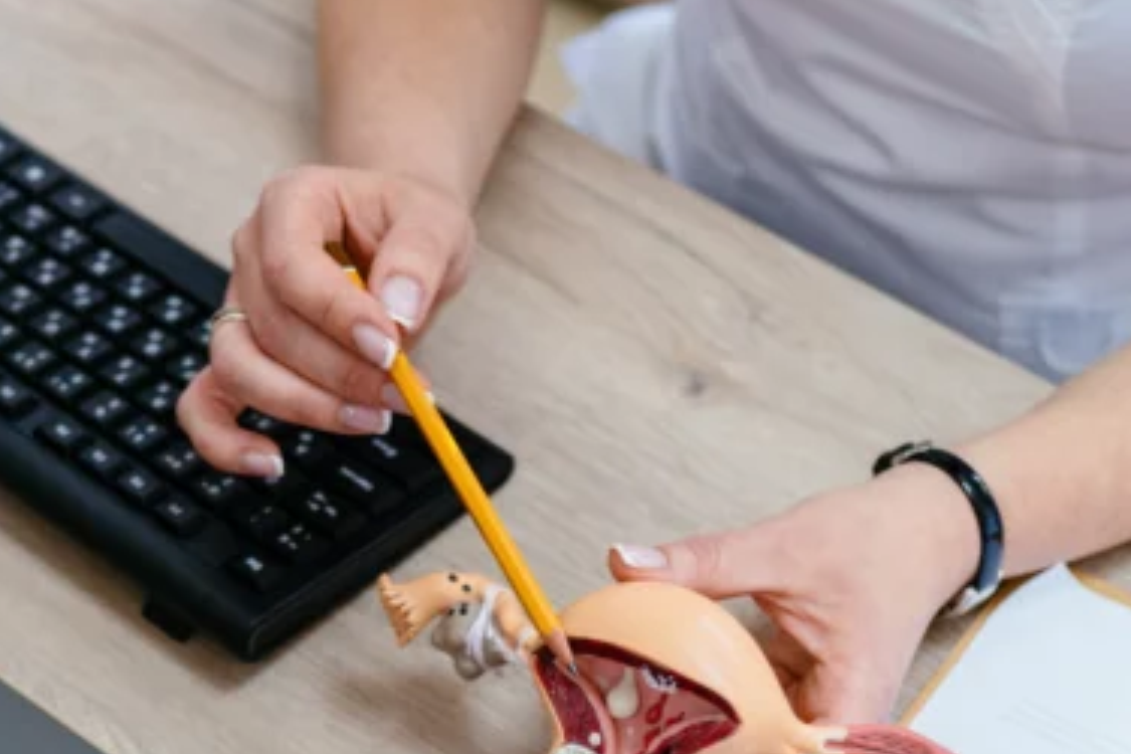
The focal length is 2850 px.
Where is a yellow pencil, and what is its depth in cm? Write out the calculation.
Pixel: (475, 496)
Edges: (345, 266), (574, 671)
Apparent span = sqrt((574 - 345)^2 + (671 - 266)^2) = 465 px
Real span ≈ 15.5 cm
Depth = focal length * real span / apparent span = 2850 * 15.5 / 465 = 95.0 cm
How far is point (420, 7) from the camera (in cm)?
115.1
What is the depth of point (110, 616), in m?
0.990
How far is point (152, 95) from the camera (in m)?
1.167
